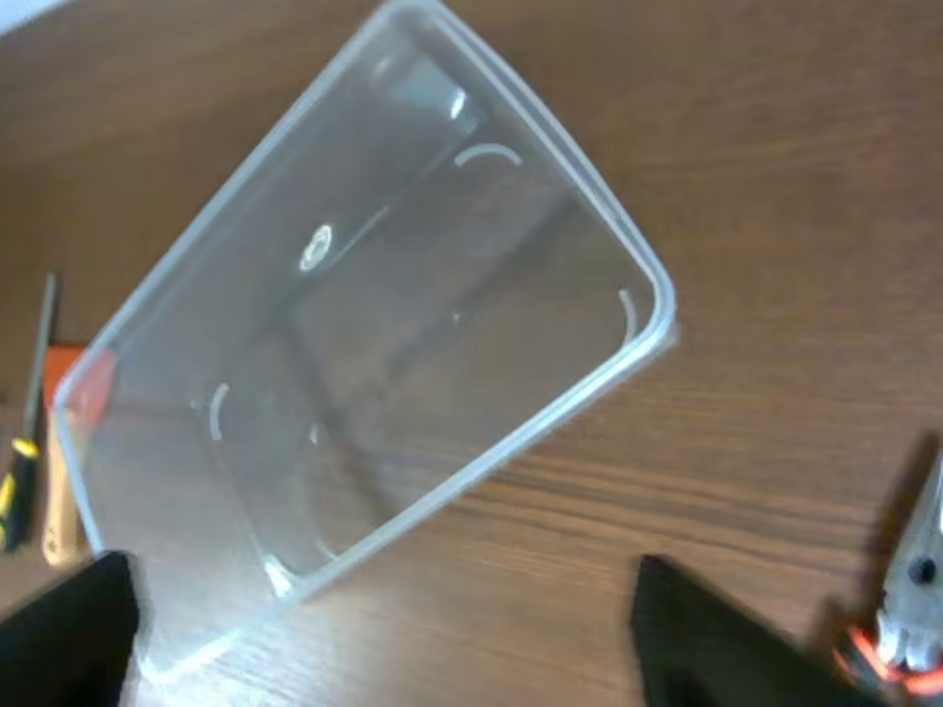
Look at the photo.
Question: What's the fingertip-to-target distance if the target is the container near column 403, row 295? Answer in a sentence.
Answer: The gap from the gripper tips to the container is around 11.2 inches.

Question: How much lateral travel brings the tool tip in line with the pliers? Answer in a sentence.
Answer: The left/right displacement of the pliers relative to the tool tip is 7.3 inches to the right.

Question: What advance is still needed to bring the fingertips level with the pliers? Answer in a sentence.
Answer: To be level with the pliers, the gripper must still advance 3.7 inches.

Question: End effector frame, image vertical: up or down toward the pliers? Answer in a sentence.
Answer: From the wrist cam's viewpoint, getting the tool on the pliers means going down.

